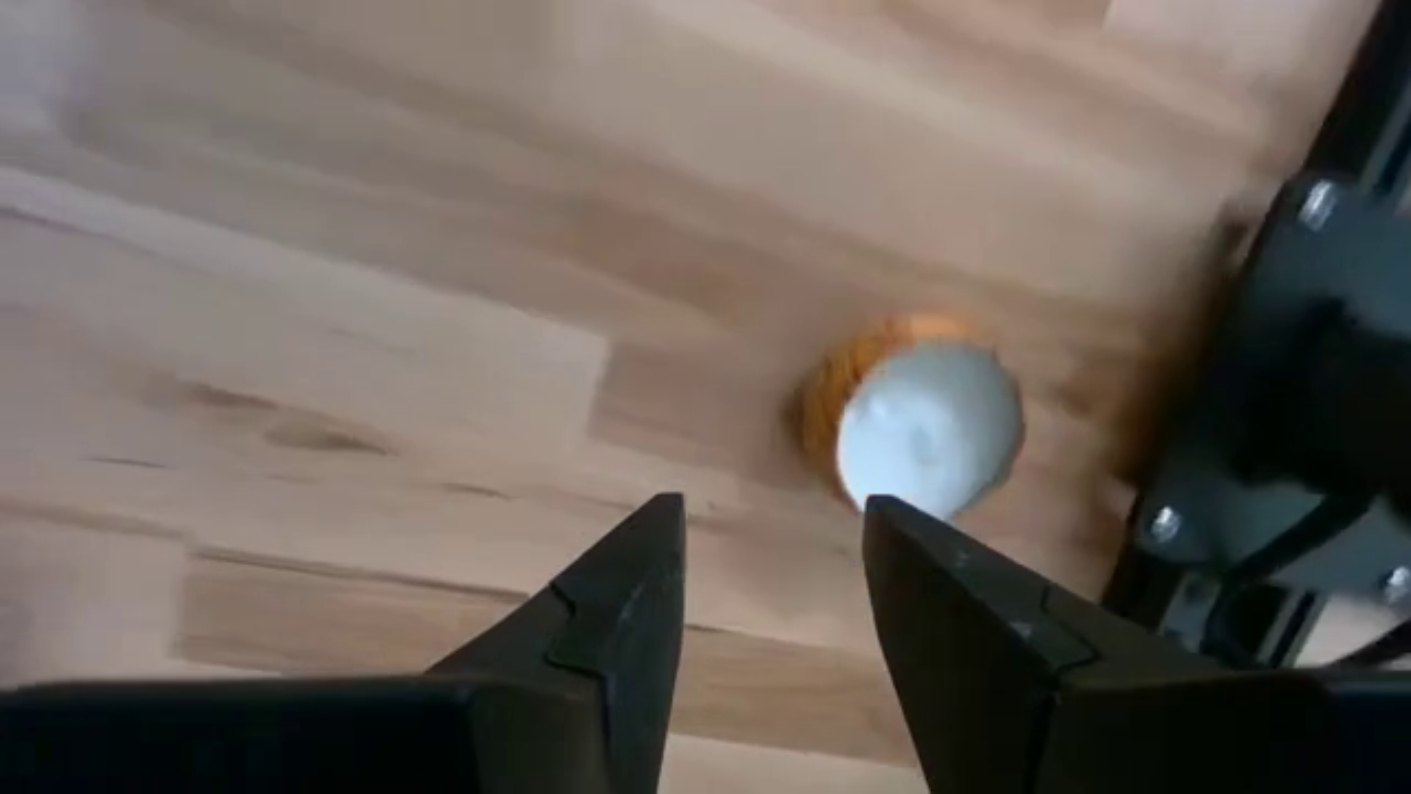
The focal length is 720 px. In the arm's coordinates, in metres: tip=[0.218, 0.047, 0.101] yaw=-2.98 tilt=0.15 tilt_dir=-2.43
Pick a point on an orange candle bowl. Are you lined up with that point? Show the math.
Orange candle bowl: pixel (916, 420)
Where the gripper would land: (704, 347)
Gap right in the picture ~ 0.058 m
Gap up in the picture ~ -0.017 m
Picture right, in the arm's axes = (cos(yaw), sin(yaw)) = (cos(-2.98), sin(-2.98)) = (-0.987, -0.161)
Picture up, in the arm's axes = (-sin(yaw), cos(yaw)) = (0.161, -0.987)
Move = gap right * picture right + gap up * picture up = 0.058 * (-0.987, -0.161) + (-0.017) * (0.161, -0.987) = (-0.060, 0.007) m
Goal = tip + move = (0.218, 0.047) + (-0.060, 0.007) = (0.158, 0.054) m
Length of the move = sqrt((-0.060)**2 + 0.007**2) = 0.060 m
Lined up (within 0.02 m)? 0.060 >= 0.02, so no
